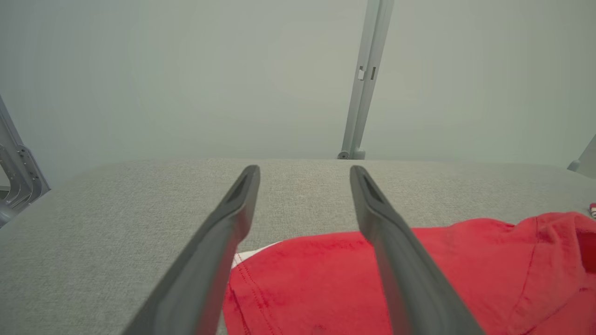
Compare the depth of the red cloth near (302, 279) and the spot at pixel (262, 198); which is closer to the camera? The red cloth near (302, 279)
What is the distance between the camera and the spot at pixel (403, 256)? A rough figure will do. 65 mm
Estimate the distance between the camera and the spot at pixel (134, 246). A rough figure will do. 225 mm
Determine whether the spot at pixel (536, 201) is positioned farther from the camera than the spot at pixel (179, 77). No
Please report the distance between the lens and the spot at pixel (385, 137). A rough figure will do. 748 mm
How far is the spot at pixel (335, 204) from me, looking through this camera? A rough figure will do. 301 mm
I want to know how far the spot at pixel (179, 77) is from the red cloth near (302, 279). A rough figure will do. 599 mm
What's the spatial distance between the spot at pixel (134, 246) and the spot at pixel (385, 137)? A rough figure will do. 711 mm
